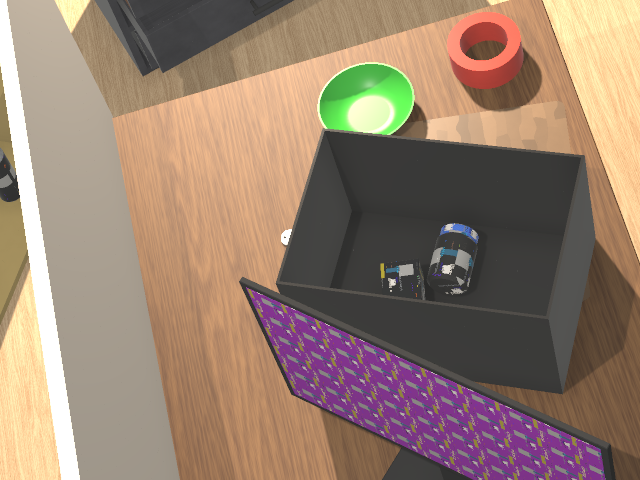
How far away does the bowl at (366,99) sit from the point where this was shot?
2.9 m, roughly.

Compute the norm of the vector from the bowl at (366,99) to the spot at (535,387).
Somewhere around 0.6 m.

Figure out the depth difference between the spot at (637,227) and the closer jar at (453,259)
By about 0.8 m.

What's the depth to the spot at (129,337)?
Somewhere near 2.6 m.

